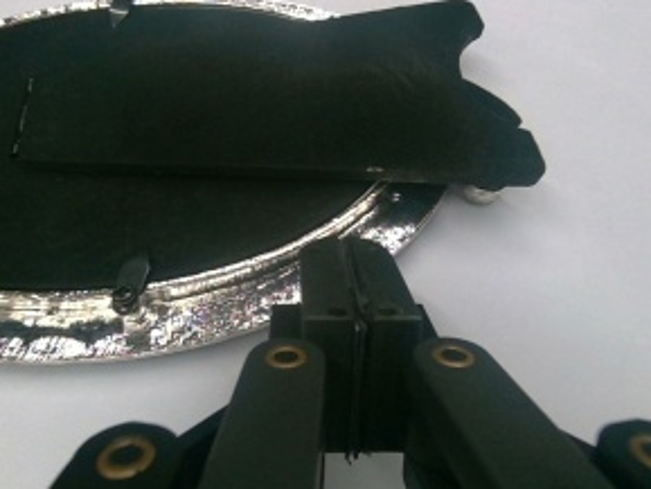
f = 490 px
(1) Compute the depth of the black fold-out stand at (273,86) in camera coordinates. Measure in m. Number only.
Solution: 0.126
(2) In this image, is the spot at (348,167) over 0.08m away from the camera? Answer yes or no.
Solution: yes
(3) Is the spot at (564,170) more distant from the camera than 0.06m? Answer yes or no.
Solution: yes
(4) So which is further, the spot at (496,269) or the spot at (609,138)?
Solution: spot at (609,138)
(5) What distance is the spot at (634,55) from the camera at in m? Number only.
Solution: 0.176
